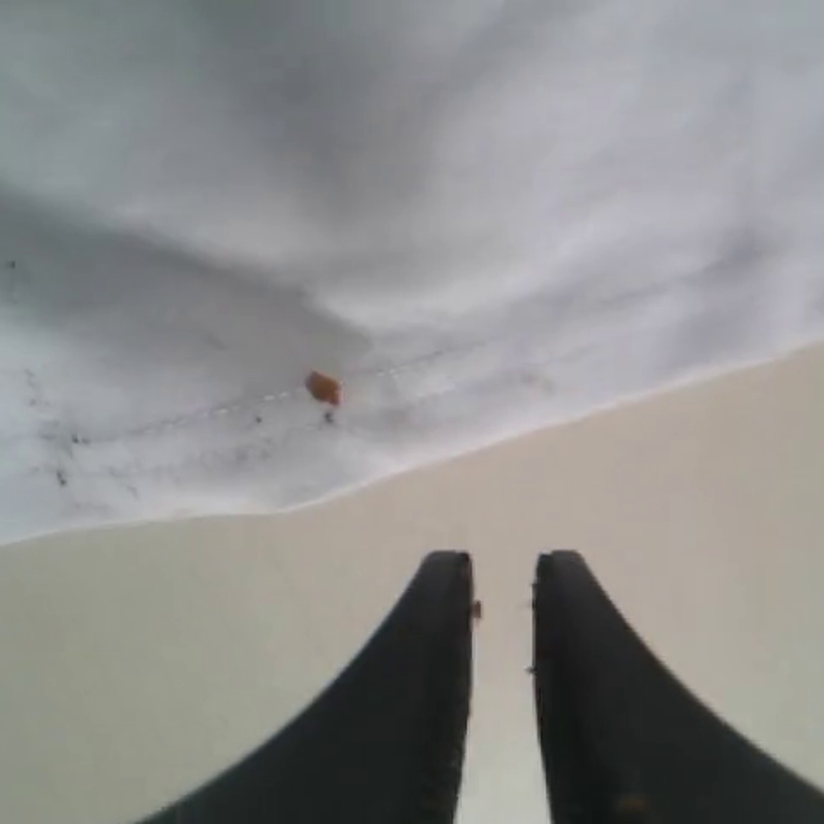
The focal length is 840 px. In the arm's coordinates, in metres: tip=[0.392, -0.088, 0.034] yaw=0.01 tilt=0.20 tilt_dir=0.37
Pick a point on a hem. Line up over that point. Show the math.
Hem: at (467, 419)
Where the gripper would land: (447, 457)
Gap right in the image ≈ 0.004 m
Gap up in the image ≈ 0.008 m
Image right, in the arm's axes = (cos(yaw), sin(yaw)) = (cos(0.01), sin(0.01)) = (1.000, 0.010)
Image up, in the arm's axes = (-sin(yaw), cos(yaw)) = (-0.010, 1.000)
Move = gap right * image right + gap up * image up = 0.004 * (1.000, 0.010) + 0.008 * (-0.010, 1.000) = (0.004, 0.008) m
New position = tip + move = (0.392, -0.088) + (0.004, 0.008) = (0.396, -0.080) m
Length of the move = sqrt(0.004^2 + 0.008^2) = 0.009 m
Lined up already (within 0.02 m)? 0.009 < 0.02, so yes
